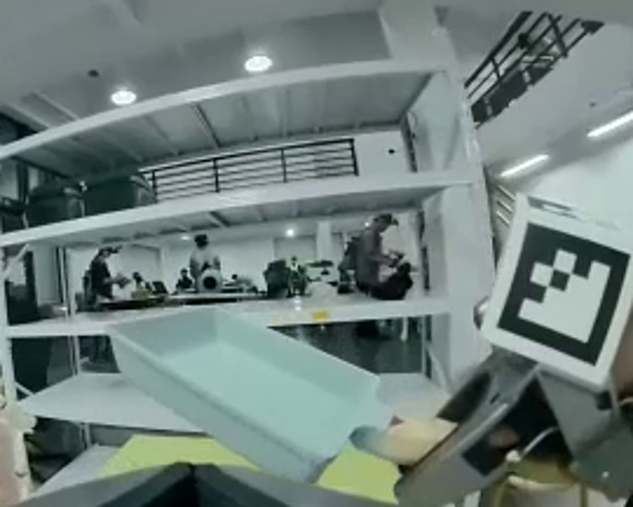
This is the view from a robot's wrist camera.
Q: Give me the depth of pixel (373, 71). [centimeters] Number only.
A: 128.3
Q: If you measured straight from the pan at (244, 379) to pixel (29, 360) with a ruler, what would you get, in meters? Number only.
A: 1.989
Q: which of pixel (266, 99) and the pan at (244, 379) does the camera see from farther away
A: pixel (266, 99)
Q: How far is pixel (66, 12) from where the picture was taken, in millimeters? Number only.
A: 1583
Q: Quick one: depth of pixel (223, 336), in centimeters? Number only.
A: 37.4
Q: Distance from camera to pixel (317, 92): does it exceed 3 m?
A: nope
